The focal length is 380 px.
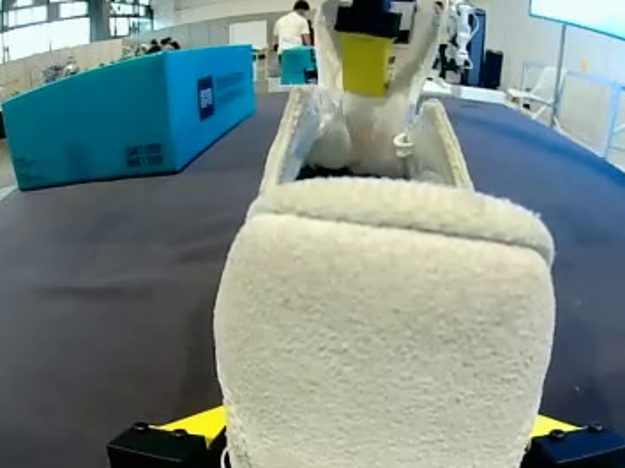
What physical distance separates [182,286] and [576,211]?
35.9cm

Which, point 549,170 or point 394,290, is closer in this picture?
point 394,290

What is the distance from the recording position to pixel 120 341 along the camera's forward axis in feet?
0.594

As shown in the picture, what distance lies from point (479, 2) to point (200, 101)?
5.662 meters

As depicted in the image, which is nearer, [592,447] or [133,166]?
[592,447]

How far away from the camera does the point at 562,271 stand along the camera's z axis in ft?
0.715

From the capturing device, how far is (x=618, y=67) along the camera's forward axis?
7.212 feet

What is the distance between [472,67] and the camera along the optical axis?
3.460 m

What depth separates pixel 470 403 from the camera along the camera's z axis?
0.157ft

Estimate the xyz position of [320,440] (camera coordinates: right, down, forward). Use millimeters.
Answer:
(0, 31, 50)

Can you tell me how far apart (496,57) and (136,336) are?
13.987ft

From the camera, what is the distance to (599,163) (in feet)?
1.534

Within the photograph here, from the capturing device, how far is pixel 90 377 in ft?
0.517

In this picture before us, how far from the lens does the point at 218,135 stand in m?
0.527

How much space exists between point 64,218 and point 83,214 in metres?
0.027

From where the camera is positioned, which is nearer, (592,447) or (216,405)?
(592,447)

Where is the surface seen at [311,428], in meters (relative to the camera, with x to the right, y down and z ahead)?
(-0.001, 0.029, 0.051)

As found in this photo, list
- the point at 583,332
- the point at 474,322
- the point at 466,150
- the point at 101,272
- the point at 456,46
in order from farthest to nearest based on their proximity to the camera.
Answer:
the point at 456,46 → the point at 466,150 → the point at 101,272 → the point at 583,332 → the point at 474,322

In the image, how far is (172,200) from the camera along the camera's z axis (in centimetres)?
34.4

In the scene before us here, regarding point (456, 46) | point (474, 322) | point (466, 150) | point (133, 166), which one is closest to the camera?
point (474, 322)

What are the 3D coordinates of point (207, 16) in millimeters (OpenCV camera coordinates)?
(-1956, -3770, 5555)

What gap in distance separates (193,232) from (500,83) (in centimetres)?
467.2

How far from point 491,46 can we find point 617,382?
5204 millimetres
